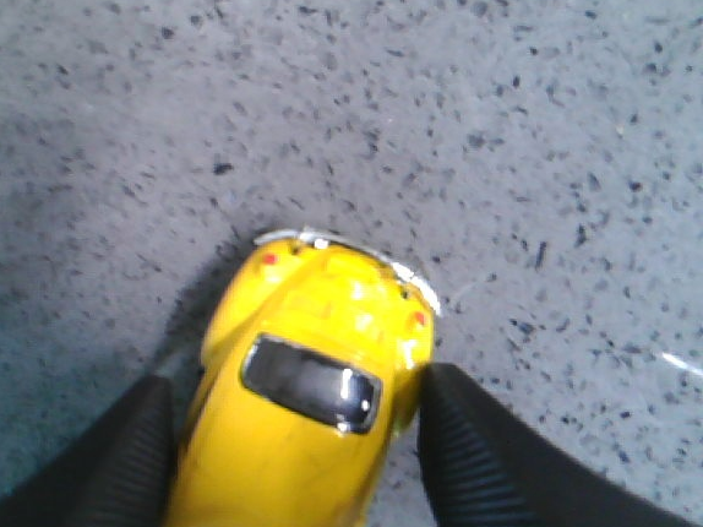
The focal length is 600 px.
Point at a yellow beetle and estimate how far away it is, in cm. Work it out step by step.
Pixel: (317, 345)
Endpoints: (196, 393), (389, 438)
Size in pixels = sqrt((389 - 196)^2 + (438 - 393)^2) = 198 px
Physical size ≈ 3.7 cm
Distance from the camera = focal length * physical size / size in pixels = 600 * 3.7 / 198 = 11.2 cm
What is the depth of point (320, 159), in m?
0.134
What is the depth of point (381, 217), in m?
0.135
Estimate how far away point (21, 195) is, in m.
0.148
